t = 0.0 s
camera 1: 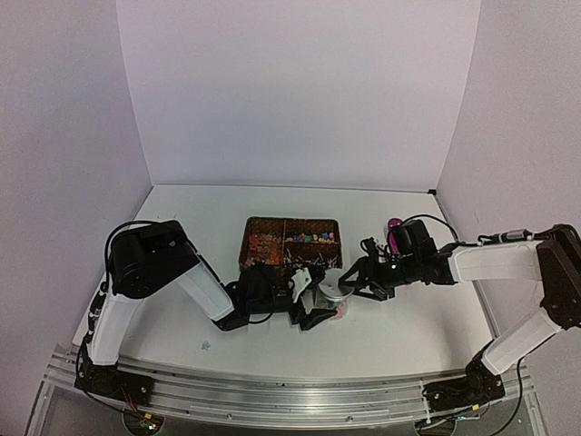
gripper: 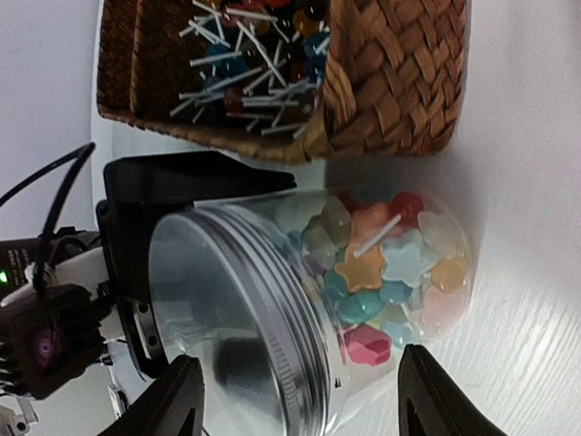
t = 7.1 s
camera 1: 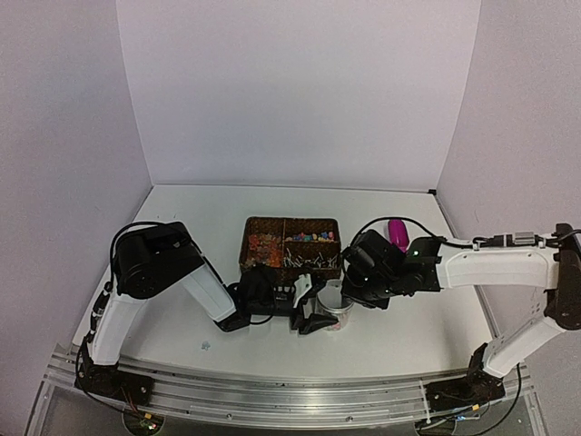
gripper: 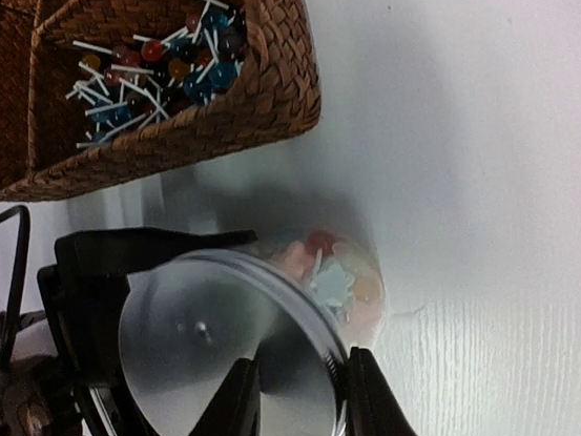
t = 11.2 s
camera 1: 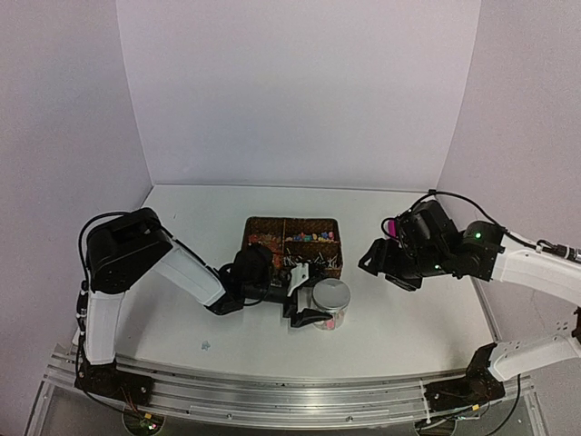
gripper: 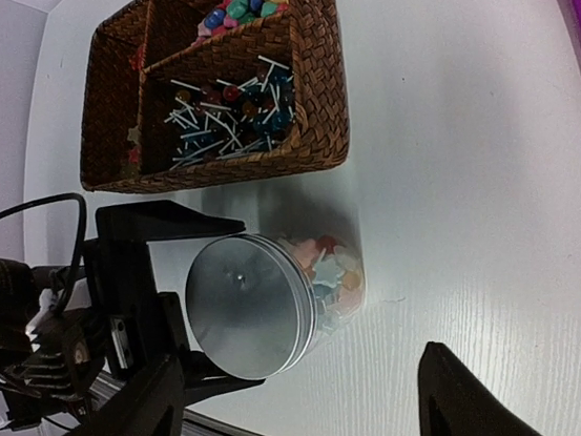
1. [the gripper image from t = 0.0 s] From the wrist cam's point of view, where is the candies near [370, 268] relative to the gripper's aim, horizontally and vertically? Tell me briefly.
24mm to the right and 19mm up should do it.
